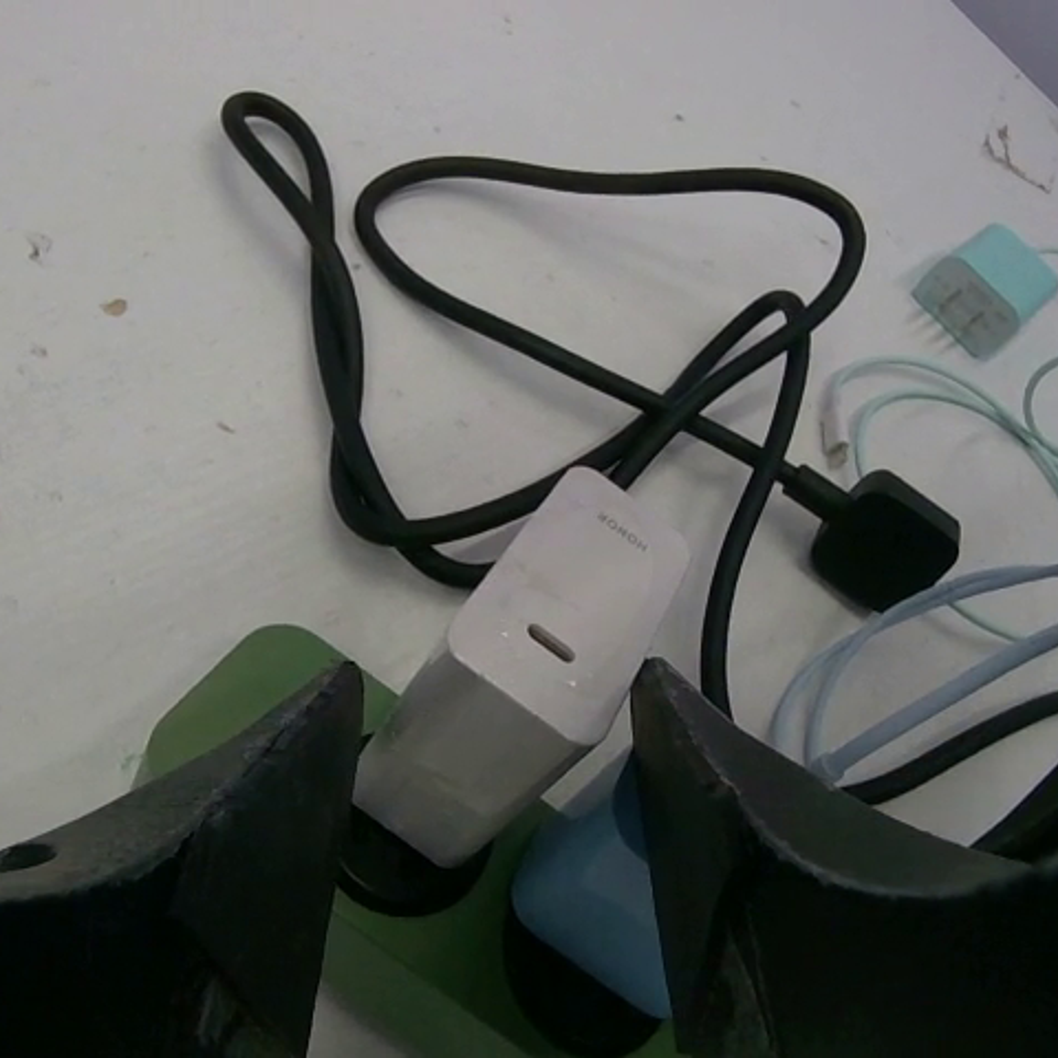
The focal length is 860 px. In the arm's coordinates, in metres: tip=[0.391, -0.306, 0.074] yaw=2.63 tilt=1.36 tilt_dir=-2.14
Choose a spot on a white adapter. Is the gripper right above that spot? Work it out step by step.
White adapter: at (523, 688)
Going straight down, the gripper lands at: (498, 678)
Offset right in the picture ≈ -0.003 m
Offset up in the picture ≈ -0.010 m
Picture right, in the arm's axes = (cos(yaw), sin(yaw)) = (cos(2.63), sin(2.63)) = (-0.872, 0.490)
Picture up, in the arm's axes = (-sin(yaw), cos(yaw)) = (-0.490, -0.872)
Move = offset right × picture right + offset up × picture up = -0.003 × (-0.872, 0.490) + (-0.010) × (-0.490, -0.872) = (0.008, 0.007) m
New position = tip + move = (0.391, -0.306) + (0.008, 0.007) = (0.399, -0.299) m
Distance to move = √(0.008² + 0.007²) = 0.011 m
Lined up (within 0.02 m)? 0.011 < 0.02, so yes
